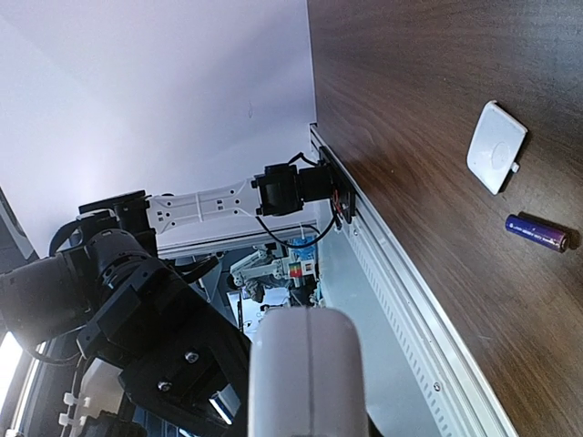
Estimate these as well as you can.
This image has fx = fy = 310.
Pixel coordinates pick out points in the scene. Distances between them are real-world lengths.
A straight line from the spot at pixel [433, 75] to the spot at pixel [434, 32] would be 3.4 cm long.
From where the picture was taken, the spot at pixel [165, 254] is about 84.0 cm away.
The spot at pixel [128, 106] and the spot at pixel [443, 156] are 65.9 cm apart.
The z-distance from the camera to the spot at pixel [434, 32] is 18.5 cm.
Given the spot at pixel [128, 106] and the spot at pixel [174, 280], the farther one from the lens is the spot at pixel [128, 106].
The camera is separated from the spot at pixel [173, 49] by 55.3 cm.
